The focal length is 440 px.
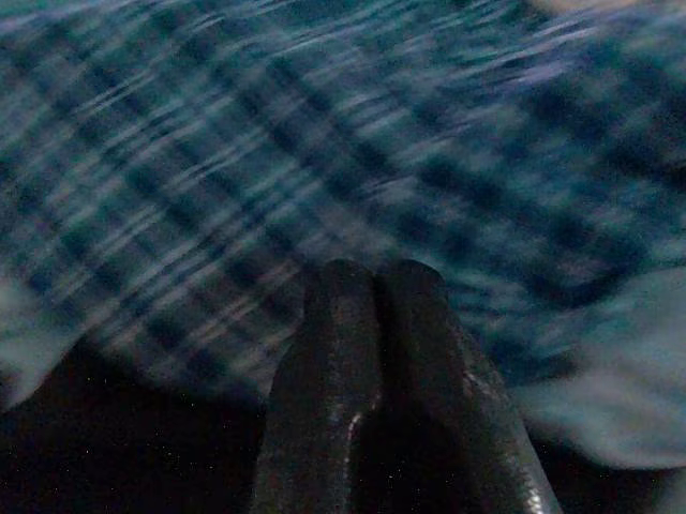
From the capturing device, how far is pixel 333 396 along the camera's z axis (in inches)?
2.08

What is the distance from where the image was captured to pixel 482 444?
0.162 ft

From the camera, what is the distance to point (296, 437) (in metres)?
0.049

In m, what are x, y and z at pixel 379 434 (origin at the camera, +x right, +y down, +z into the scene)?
(0.004, 0.023, 0.057)

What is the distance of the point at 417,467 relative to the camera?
0.052 m

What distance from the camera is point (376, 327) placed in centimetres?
6.1

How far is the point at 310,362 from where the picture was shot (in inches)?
2.13

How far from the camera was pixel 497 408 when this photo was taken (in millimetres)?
51

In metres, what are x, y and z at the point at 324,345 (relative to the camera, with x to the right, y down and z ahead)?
(-0.003, 0.011, 0.054)

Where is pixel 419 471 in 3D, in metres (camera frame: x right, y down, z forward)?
(0.008, 0.025, 0.051)

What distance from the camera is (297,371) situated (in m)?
0.057

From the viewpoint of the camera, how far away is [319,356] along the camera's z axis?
5.3 cm
